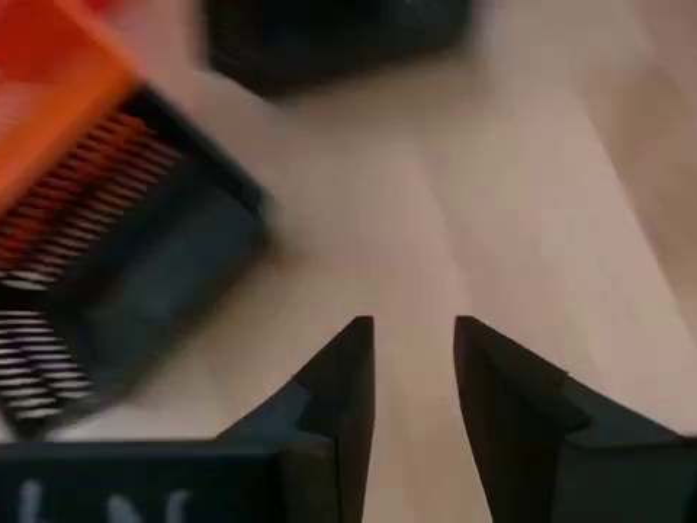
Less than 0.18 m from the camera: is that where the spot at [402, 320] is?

nope

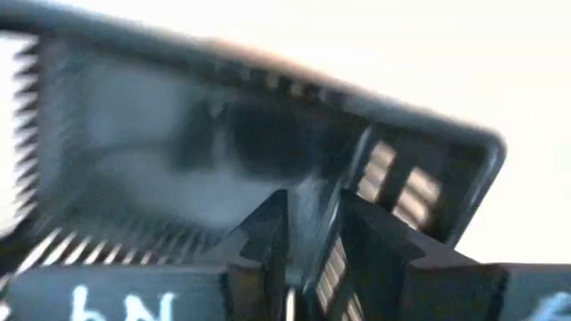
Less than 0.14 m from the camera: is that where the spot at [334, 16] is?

yep

